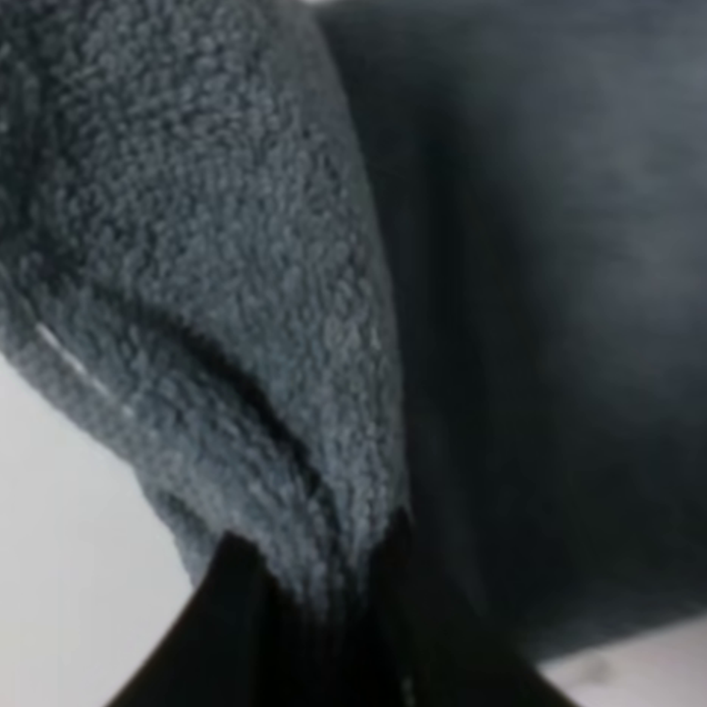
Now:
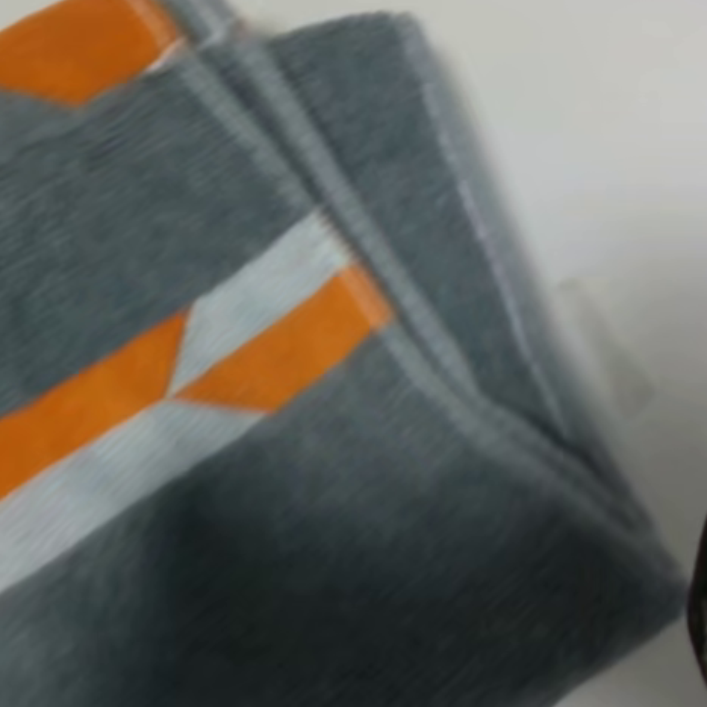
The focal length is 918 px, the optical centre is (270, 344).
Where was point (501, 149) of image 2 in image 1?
out of view
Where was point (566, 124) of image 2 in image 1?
out of view
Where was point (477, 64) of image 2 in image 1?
out of view
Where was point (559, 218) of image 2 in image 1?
out of view
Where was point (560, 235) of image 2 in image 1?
out of view
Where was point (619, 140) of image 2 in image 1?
out of view
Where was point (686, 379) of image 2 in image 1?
out of view
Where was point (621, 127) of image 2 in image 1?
out of view
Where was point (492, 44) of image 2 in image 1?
out of view
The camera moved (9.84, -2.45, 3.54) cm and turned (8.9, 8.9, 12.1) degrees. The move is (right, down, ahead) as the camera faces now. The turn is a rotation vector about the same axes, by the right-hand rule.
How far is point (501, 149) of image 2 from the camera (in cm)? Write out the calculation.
Same point in image 1: out of view, so can't triangulate
Estimated depth: about 21.0 cm
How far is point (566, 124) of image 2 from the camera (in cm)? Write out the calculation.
Same point in image 1: out of view, so can't triangulate
Estimated depth: about 21.3 cm
